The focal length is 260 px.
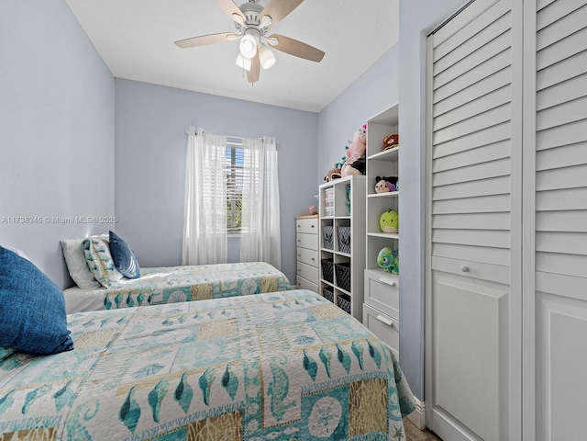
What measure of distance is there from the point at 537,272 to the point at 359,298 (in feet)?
5.38

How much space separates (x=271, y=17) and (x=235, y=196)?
2212 millimetres

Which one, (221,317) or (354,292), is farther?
(354,292)

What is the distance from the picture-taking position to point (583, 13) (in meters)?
0.87

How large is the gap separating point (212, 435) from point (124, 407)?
269mm

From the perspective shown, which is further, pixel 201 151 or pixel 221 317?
pixel 201 151

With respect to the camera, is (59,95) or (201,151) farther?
(201,151)

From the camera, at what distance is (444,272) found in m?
1.38

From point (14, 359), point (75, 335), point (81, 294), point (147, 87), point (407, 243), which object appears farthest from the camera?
point (147, 87)

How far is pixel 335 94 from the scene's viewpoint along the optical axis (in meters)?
3.42

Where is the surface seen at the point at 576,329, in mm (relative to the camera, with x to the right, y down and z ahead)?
(957, 368, 885)

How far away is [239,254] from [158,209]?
1172mm

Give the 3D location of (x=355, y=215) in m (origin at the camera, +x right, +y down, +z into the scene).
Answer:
(0.57, -0.05, 2.43)

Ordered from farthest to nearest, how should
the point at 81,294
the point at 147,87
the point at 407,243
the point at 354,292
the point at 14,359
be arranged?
the point at 147,87 → the point at 354,292 → the point at 81,294 → the point at 407,243 → the point at 14,359

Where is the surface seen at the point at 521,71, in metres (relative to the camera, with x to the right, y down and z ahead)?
(0.89, -0.58, 1.03)

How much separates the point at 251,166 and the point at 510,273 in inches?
121

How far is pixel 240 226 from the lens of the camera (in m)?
3.63

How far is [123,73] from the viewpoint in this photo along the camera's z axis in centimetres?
296

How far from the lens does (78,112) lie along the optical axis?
2.14 metres

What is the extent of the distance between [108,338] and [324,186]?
7.78 feet

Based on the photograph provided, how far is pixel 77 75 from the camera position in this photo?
214 cm

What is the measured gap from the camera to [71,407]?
73 cm

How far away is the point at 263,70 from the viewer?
2.86 metres
